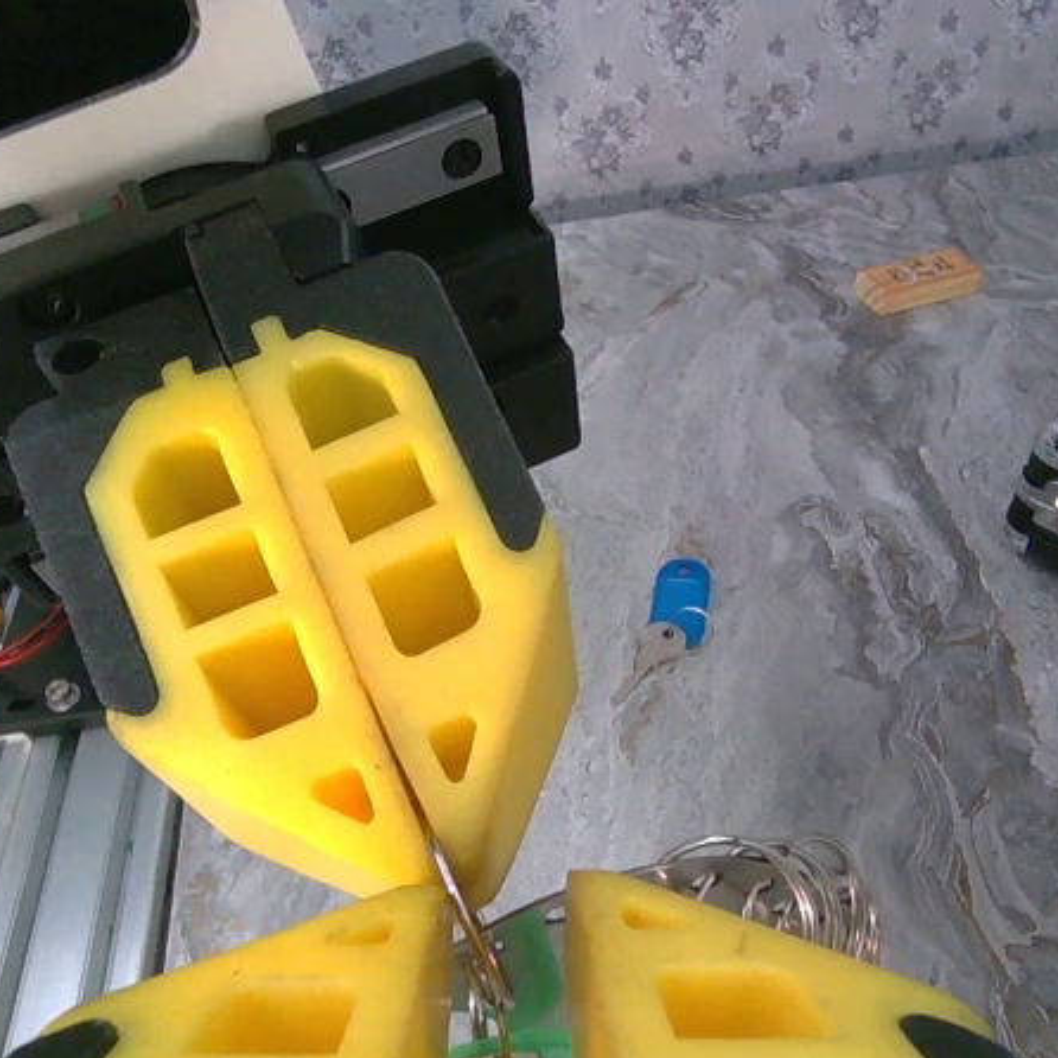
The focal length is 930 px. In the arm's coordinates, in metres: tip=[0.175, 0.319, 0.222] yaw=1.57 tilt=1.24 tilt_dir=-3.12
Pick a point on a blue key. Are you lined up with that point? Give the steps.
Blue key: pixel (679, 601)
Going straight down, the gripper lands at: (509, 921)
Offset right in the image: about 0.060 m
Offset up in the image: about 0.221 m
Image right, in the arm's axes = (cos(yaw), sin(yaw)) = (cos(1.57), sin(1.57)) = (0.001, 1.000)
Image up, in the arm's axes = (-sin(yaw), cos(yaw)) = (-1.000, 0.001)
Move = offset right * image right + offset up * image up = 0.060 * (0.001, 1.000) + 0.221 * (-1.000, 0.001) = (-0.221, 0.060) m
New position = tip + move = (0.175, 0.319) + (-0.221, 0.060) = (-0.046, 0.379) m
Length of the move = sqrt((-0.221)^2 + 0.060^2) = 0.229 m
Lined up (within 0.02 m)? 0.229 >= 0.02, so no
